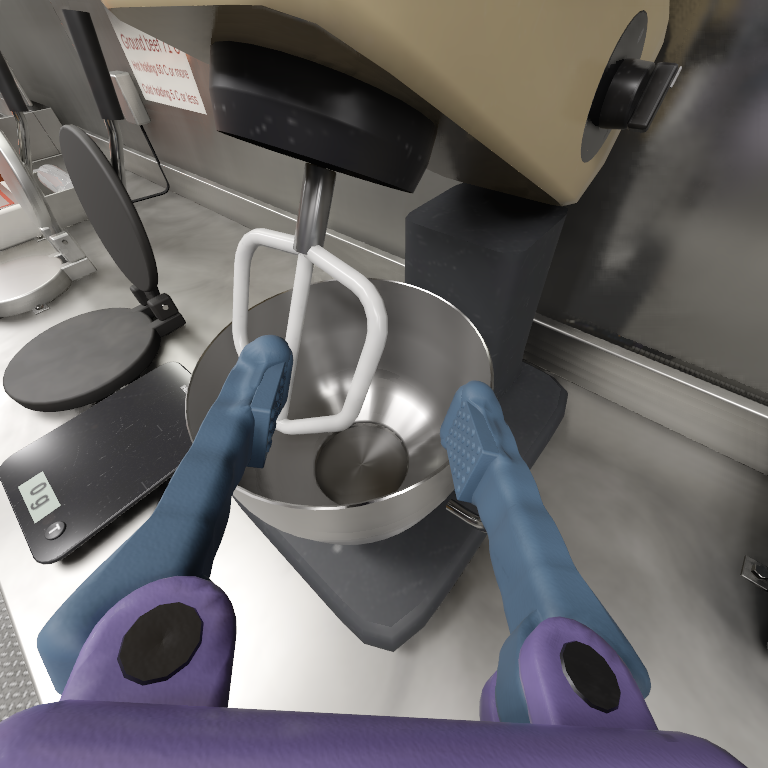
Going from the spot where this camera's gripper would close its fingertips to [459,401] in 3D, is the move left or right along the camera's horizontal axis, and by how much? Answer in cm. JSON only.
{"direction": "right", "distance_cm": 3.3}

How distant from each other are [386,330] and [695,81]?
0.307 metres

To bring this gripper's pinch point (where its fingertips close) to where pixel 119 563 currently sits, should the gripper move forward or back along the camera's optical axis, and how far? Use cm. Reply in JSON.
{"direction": "back", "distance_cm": 8.1}

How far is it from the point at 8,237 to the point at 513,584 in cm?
115.7

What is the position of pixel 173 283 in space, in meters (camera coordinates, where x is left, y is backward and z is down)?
(0.392, -0.660, -0.187)

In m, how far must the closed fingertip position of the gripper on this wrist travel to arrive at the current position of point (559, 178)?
0.181

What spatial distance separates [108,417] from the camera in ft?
1.436

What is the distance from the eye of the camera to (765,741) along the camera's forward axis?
245 mm

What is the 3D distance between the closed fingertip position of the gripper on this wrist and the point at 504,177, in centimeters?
16.7

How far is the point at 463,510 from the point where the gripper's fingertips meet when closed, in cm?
15.4

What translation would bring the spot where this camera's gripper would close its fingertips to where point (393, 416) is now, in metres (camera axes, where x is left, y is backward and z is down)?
(-0.014, -0.228, 0.029)

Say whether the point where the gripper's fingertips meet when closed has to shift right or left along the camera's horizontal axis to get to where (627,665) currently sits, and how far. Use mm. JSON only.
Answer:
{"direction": "right", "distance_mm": 48}

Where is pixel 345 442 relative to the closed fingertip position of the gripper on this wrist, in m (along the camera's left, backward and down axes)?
(0.035, -0.228, 0.056)

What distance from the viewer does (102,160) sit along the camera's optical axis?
0.391 metres

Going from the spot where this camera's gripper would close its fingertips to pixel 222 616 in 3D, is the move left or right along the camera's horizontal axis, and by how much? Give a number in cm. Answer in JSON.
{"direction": "left", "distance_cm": 1.8}

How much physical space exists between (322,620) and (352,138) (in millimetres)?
343

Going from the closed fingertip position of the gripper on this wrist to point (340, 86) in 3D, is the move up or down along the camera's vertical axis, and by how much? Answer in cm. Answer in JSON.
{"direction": "up", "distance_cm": 9.5}

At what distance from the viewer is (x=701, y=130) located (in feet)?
0.865

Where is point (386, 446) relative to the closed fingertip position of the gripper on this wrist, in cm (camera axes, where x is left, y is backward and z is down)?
(-0.7, -22.3, 5.9)

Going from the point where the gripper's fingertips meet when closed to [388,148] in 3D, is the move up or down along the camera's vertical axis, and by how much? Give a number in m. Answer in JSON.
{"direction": "up", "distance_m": 0.086}
